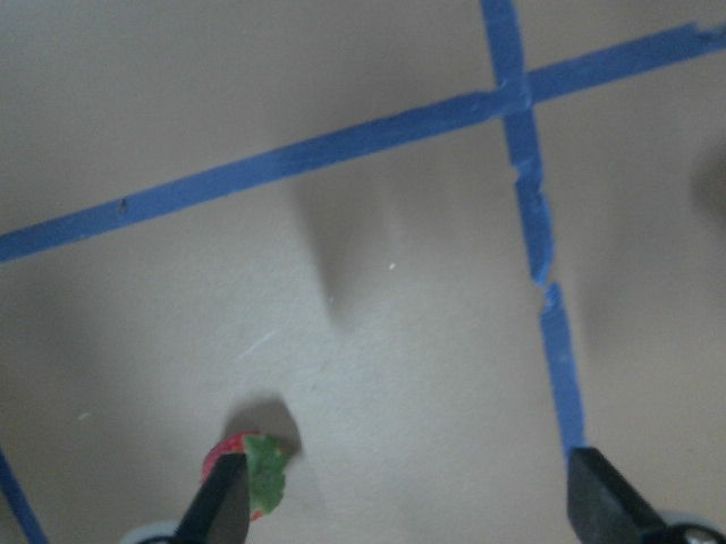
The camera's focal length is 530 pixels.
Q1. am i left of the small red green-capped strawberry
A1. no

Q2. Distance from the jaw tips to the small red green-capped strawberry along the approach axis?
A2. around 0.031 metres

